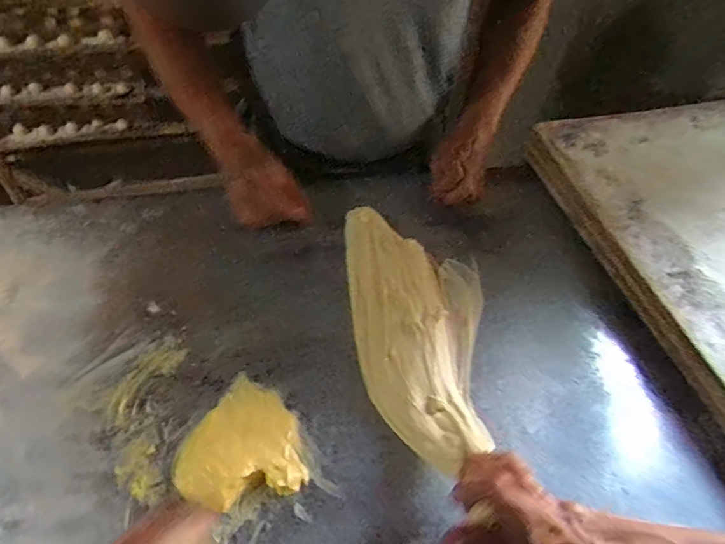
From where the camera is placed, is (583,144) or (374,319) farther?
(583,144)

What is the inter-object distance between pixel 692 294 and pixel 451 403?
0.335 metres

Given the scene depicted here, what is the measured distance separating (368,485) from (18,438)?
34.2cm

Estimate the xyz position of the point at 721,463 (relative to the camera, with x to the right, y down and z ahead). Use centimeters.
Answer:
(37.0, 19.8, 51.4)

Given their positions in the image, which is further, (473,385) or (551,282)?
(551,282)

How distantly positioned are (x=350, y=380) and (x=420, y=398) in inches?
3.21

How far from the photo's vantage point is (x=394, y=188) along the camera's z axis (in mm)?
760

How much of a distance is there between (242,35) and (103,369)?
1.582 ft

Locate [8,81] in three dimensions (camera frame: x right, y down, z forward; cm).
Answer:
(-97.4, -52.4, 137.3)

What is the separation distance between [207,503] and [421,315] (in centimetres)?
29.1

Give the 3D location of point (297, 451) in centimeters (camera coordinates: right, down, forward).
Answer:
(-6.5, 17.8, 49.5)

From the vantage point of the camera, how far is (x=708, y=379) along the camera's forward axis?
0.548m

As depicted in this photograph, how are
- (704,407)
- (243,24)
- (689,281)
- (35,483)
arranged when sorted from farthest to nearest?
(243,24) > (689,281) > (704,407) > (35,483)

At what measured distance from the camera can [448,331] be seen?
582 millimetres

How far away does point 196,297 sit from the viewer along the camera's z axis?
0.596 meters

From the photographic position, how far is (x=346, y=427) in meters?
0.516

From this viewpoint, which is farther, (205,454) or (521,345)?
(521,345)

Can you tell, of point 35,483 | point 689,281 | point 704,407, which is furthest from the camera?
point 689,281

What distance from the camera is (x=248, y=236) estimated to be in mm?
641

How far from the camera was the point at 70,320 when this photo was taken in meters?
0.570

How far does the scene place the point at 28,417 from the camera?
498 millimetres

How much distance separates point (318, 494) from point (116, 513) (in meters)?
0.179

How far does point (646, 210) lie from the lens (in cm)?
67.1
